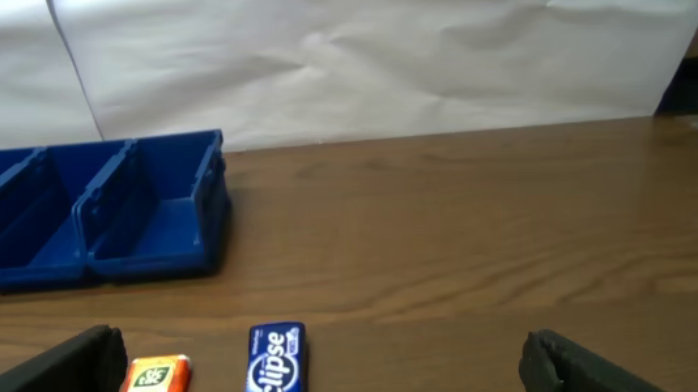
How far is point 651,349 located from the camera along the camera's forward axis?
0.970ft

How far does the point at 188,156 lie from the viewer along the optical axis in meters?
0.466

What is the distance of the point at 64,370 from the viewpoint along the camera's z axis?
7.3 cm

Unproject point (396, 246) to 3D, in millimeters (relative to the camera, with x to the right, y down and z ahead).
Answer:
(44, 47, 403)

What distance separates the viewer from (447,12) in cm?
52.8

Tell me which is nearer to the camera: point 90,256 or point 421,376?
point 421,376

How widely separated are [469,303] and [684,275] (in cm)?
17.9

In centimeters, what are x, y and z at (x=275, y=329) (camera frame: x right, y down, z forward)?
(-5.1, 9.2, 29.1)

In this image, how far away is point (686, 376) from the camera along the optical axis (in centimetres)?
27.7

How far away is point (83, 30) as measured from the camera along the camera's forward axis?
19.57 inches

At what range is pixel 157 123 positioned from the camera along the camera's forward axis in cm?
56.5

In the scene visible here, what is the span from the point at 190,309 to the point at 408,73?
1.289ft

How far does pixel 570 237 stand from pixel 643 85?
1.164 ft

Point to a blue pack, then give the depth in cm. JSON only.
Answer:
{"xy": [273, 376], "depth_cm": 25.6}

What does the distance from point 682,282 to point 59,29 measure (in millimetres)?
683

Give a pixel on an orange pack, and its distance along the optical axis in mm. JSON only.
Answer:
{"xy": [153, 388], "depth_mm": 259}

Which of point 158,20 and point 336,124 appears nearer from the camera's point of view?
point 158,20

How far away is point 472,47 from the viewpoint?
555 mm

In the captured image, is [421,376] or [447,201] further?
[447,201]
